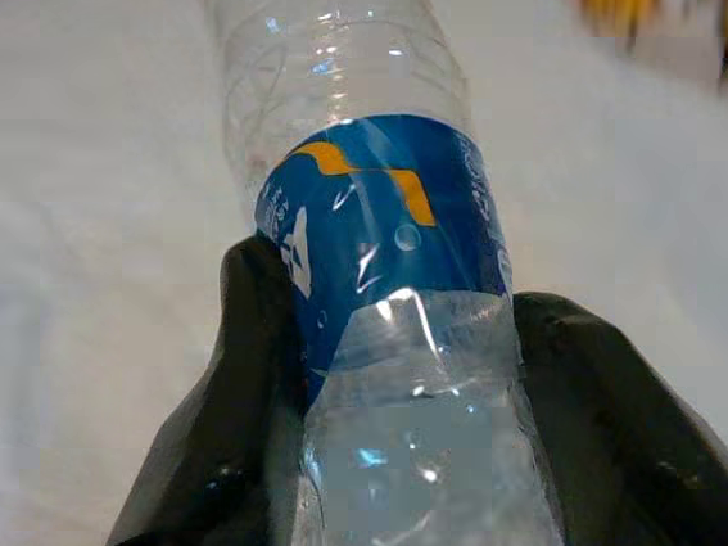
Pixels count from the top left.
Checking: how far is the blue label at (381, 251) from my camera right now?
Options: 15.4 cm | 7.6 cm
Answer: 7.6 cm
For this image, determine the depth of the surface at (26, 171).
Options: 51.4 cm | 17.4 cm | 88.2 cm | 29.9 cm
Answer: 29.9 cm
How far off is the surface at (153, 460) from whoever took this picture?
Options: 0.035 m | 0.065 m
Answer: 0.065 m
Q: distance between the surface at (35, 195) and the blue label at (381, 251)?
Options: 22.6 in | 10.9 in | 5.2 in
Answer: 10.9 in
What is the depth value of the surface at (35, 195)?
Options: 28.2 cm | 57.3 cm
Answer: 28.2 cm
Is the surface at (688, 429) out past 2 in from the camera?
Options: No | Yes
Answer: Yes
